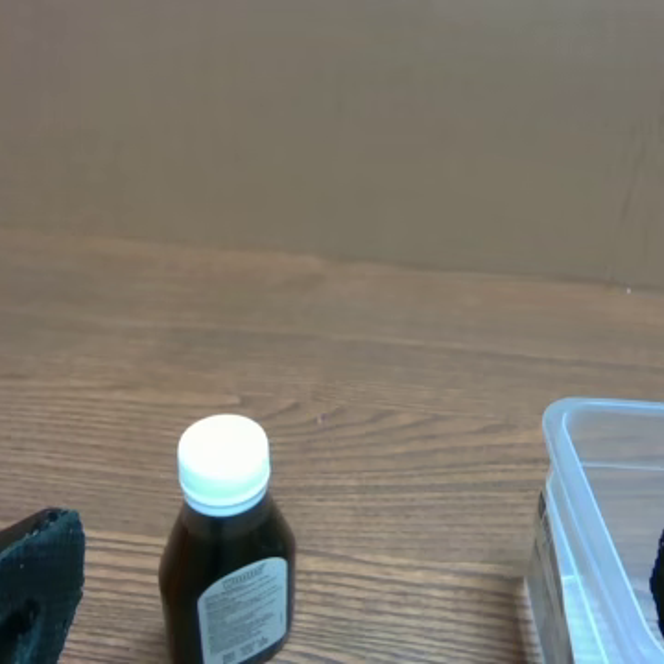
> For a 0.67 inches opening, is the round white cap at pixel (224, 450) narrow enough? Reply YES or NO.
NO
